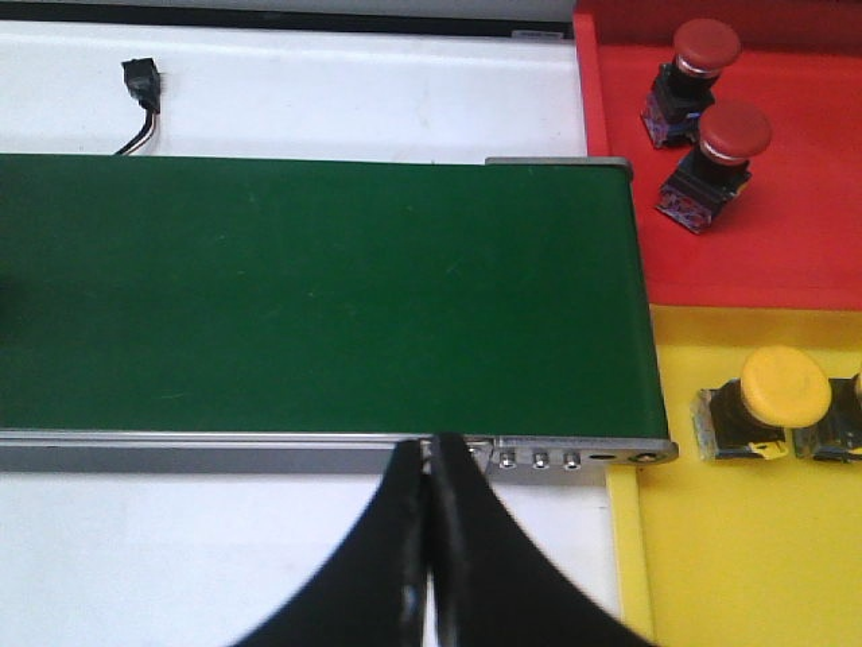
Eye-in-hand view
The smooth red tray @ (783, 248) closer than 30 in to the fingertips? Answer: Yep.
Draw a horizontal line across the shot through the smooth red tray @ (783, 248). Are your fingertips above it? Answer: Nope.
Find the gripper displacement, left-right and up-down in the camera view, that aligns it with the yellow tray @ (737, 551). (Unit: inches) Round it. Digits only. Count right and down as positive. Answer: [+6, +6]
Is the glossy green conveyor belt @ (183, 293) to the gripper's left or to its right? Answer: left
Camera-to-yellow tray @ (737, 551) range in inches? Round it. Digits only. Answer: 13
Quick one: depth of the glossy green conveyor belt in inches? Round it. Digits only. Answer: 12
